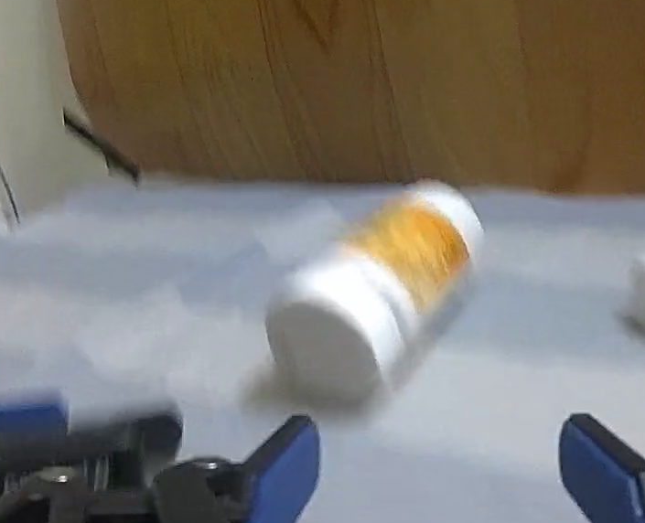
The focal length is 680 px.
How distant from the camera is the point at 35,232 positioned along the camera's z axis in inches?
21.95

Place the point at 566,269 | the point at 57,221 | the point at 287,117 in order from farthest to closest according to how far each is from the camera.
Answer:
the point at 57,221 > the point at 287,117 > the point at 566,269

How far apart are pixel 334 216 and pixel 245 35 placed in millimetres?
148

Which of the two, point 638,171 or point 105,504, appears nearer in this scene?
point 105,504

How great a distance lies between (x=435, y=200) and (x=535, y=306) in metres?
0.06

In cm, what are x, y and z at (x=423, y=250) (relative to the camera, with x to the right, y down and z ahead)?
(3.9, -0.4, 26.3)

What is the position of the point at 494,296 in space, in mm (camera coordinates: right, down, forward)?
(76, 16, 294)

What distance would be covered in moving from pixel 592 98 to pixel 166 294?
26.7 cm

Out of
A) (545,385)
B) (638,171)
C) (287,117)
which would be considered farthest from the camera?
(287,117)

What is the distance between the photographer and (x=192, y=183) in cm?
56.1

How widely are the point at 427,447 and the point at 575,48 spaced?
251mm

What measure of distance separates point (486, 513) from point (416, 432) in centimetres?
4.6

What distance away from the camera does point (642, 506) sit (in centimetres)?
8.6

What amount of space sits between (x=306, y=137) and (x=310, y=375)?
10.22 inches

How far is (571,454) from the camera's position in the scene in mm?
117

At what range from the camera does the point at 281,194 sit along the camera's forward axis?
48.9 cm

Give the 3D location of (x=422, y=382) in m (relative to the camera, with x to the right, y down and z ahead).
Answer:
(0.037, 0.046, 0.251)

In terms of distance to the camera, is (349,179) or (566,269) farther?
(349,179)

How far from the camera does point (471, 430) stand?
0.22 metres

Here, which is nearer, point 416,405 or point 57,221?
point 416,405

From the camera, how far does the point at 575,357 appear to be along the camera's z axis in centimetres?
24.0

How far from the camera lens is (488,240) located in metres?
0.35

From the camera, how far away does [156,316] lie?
34.9 cm
